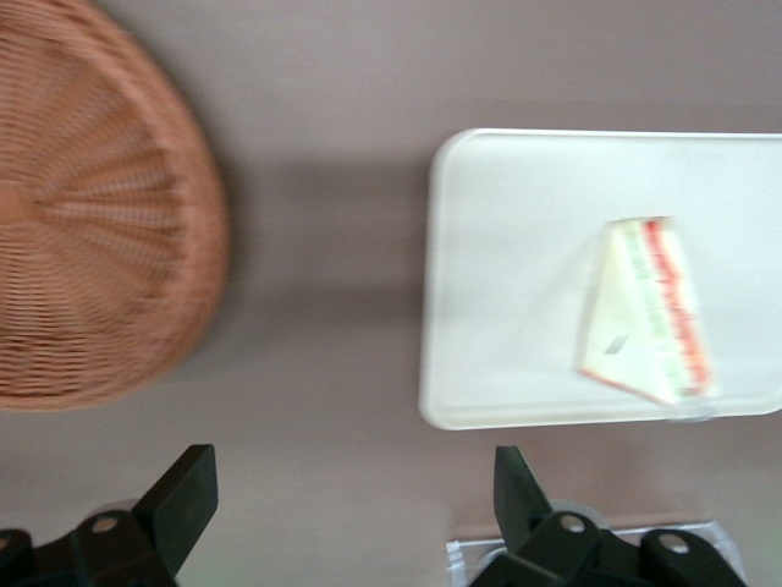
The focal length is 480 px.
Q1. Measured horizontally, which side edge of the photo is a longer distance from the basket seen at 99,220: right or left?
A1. right

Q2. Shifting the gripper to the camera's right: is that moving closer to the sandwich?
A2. yes

